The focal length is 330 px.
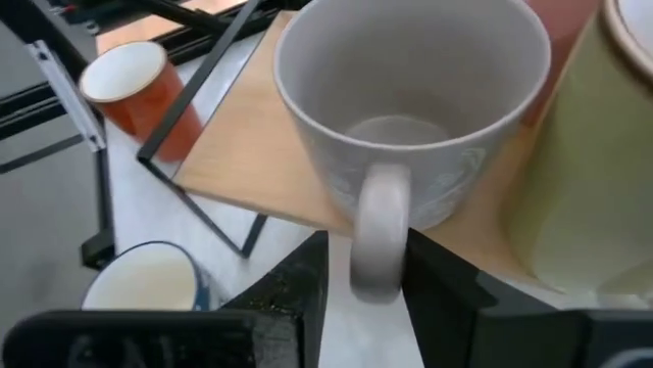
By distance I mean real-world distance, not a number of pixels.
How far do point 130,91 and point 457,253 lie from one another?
0.324m

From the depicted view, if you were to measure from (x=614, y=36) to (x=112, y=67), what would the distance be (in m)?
0.404

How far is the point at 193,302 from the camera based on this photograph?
219mm

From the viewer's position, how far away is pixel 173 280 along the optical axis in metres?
0.227

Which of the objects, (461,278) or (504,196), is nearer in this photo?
(461,278)

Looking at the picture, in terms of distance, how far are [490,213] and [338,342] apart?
18.5 centimetres

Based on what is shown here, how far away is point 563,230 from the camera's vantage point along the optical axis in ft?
0.396

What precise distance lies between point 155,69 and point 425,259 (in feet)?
1.143

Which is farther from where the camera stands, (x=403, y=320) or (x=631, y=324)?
(x=403, y=320)

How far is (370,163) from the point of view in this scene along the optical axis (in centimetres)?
10.8

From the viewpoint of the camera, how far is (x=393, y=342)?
286 mm

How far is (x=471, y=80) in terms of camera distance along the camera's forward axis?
154mm

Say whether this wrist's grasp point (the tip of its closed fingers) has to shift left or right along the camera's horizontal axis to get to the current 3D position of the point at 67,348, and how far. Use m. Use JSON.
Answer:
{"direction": "left", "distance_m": 0.040}

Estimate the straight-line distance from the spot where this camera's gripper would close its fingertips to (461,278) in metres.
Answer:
0.043

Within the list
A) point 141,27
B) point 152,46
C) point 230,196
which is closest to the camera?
point 230,196

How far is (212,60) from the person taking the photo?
0.226 metres

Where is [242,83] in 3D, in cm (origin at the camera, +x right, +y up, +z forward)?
(-6.6, 8.0, 25.6)

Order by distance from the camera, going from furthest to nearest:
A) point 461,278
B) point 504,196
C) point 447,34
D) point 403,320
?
point 403,320 > point 504,196 > point 447,34 > point 461,278

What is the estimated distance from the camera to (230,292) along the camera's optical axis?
0.325 metres

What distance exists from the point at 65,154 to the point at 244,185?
188.8 cm

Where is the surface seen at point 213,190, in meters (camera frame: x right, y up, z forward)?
(-0.072, -0.002, 0.209)

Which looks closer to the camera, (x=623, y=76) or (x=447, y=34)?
(x=623, y=76)

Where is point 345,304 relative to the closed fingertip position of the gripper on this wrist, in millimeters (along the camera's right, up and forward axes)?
(6, -90, 197)

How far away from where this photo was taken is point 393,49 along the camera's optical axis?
163 millimetres

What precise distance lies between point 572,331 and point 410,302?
5.7cm

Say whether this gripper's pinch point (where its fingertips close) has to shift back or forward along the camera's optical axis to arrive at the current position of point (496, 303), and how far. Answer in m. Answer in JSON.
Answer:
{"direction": "back", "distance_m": 0.049}

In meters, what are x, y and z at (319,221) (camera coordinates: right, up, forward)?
(-0.004, -0.019, 0.188)
